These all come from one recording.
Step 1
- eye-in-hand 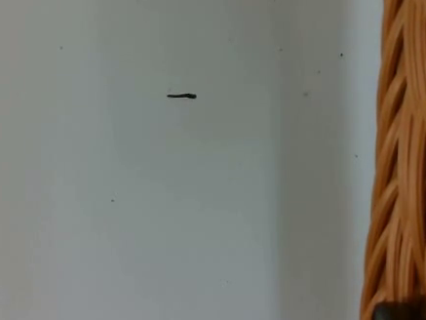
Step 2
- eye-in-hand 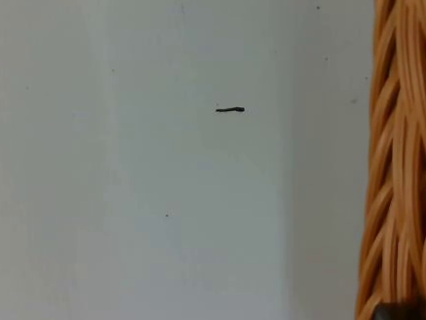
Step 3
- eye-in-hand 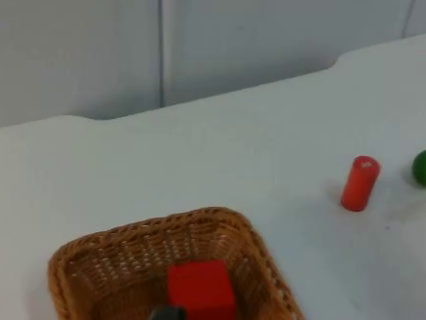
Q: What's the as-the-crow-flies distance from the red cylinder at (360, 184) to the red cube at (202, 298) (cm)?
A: 24.2 centimetres
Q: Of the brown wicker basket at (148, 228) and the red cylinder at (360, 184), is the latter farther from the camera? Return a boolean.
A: true
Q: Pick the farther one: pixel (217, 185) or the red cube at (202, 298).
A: pixel (217, 185)
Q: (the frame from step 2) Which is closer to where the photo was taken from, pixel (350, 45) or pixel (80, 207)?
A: pixel (80, 207)
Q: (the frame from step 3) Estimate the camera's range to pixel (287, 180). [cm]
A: 69.8 centimetres
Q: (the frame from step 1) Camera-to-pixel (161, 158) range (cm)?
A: 27.0 centimetres
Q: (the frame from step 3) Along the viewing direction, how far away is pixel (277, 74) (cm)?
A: 89.0 centimetres
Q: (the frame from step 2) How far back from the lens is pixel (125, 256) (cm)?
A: 26.2 centimetres
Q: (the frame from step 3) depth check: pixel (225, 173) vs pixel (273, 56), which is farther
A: pixel (273, 56)
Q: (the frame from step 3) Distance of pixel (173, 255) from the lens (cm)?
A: 56.4 centimetres
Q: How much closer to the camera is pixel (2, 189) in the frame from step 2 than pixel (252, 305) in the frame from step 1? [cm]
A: 6.0 centimetres
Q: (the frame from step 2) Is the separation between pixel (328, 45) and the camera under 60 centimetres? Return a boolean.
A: true
